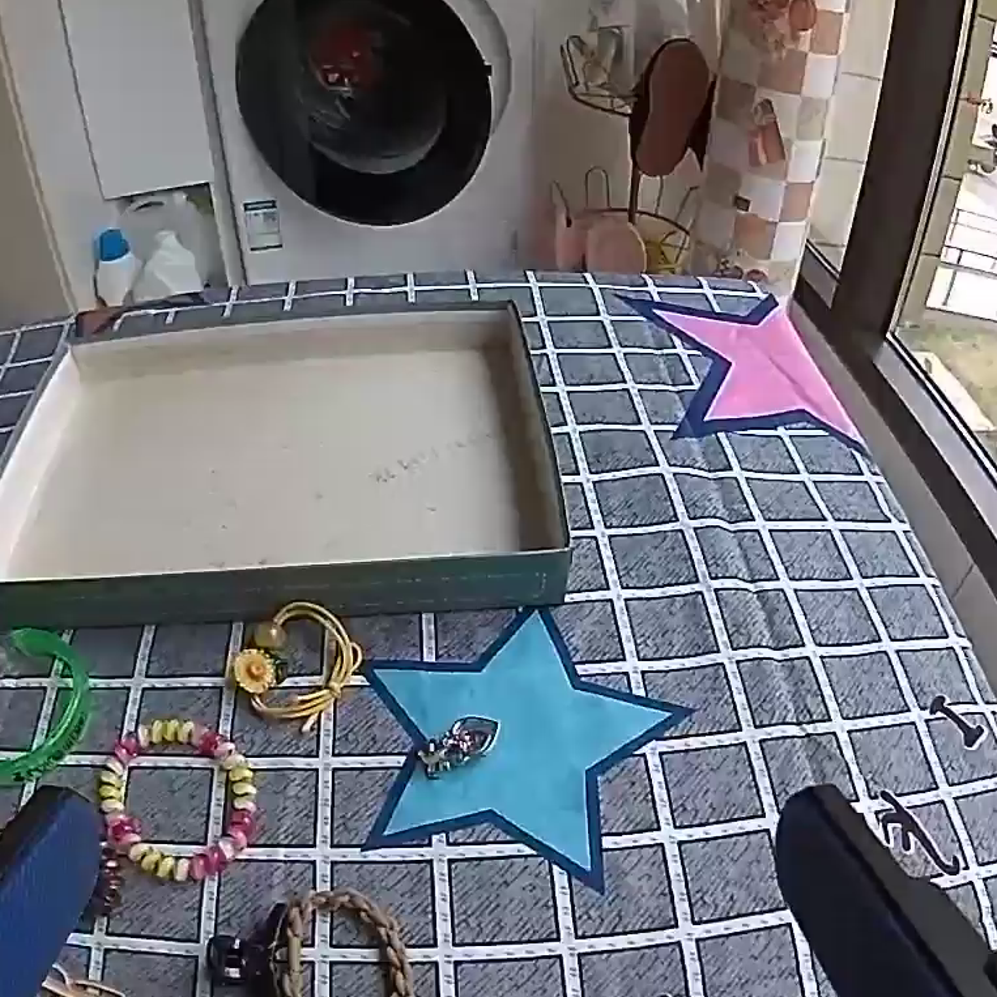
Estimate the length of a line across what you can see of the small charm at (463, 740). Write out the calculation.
Physical span: about 3.4 cm
Endpoints: (419, 761), (497, 724)
Span in the image = sqrt((497 - 419)^2 + (761 - 724)^2) = 86 px
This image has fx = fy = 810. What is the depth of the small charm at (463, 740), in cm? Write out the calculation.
Depth = focal length * physical span / span in the image = 810 * 3.4 / 86 = 32.0 cm
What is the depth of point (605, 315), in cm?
51.7
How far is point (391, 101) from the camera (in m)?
1.177
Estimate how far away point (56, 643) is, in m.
0.342
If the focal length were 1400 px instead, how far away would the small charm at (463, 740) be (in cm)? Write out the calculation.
Depth = focal length * physical span / span in the image = 1400 * 3.4 / 86 = 55.3 cm
